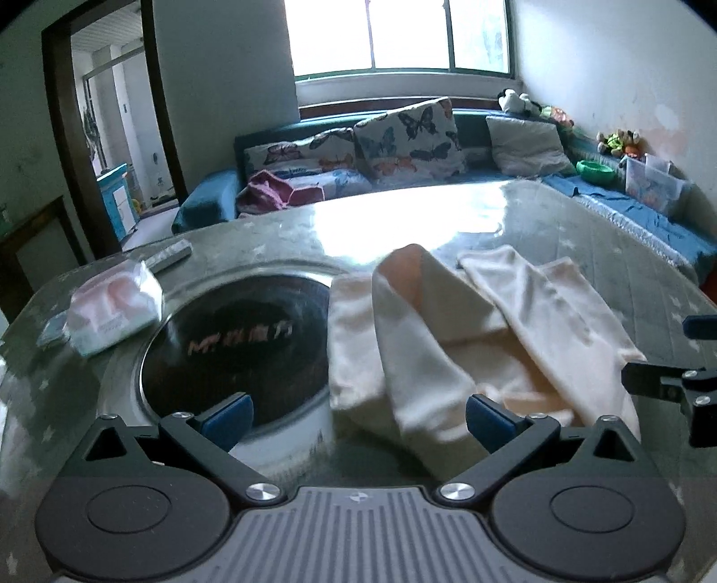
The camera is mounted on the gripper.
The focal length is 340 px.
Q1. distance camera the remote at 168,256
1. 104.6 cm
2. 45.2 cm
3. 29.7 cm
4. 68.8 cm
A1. 2

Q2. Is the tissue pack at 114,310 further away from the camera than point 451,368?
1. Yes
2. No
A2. 1

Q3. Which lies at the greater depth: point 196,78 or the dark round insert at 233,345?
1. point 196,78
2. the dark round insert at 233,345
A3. 1

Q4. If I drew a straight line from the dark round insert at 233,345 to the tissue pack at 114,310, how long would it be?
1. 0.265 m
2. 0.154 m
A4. 2

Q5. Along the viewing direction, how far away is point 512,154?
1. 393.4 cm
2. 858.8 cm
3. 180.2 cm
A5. 3

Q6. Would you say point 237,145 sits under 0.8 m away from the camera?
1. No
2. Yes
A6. 1

